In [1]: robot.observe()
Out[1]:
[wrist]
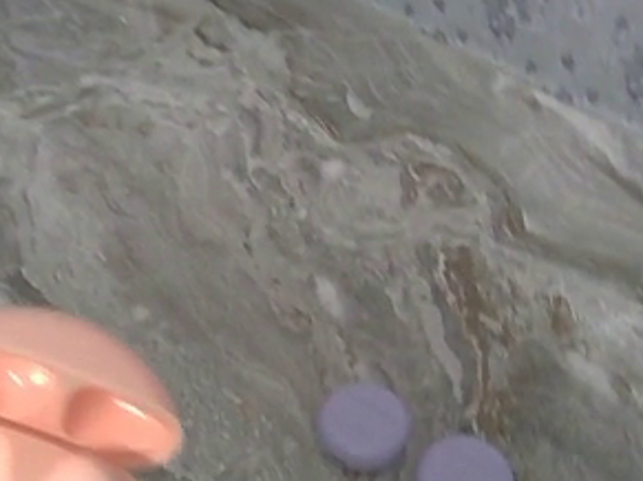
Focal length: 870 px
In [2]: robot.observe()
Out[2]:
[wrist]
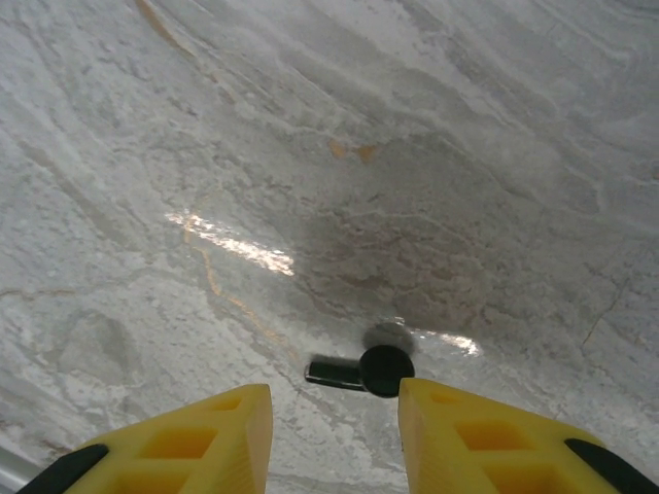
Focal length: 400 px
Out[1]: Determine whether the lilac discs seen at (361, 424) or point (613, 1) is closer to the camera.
The lilac discs seen at (361, 424)
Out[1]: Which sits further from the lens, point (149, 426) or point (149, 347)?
Point (149, 347)
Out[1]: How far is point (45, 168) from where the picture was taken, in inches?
23.5 in
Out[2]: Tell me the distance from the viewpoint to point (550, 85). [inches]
3.5 in
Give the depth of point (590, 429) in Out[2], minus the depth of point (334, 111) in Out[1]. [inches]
-20.9 in
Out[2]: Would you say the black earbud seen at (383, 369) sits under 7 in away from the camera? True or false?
True
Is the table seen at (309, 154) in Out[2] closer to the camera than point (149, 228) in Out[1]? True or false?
True
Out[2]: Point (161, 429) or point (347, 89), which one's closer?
Point (161, 429)
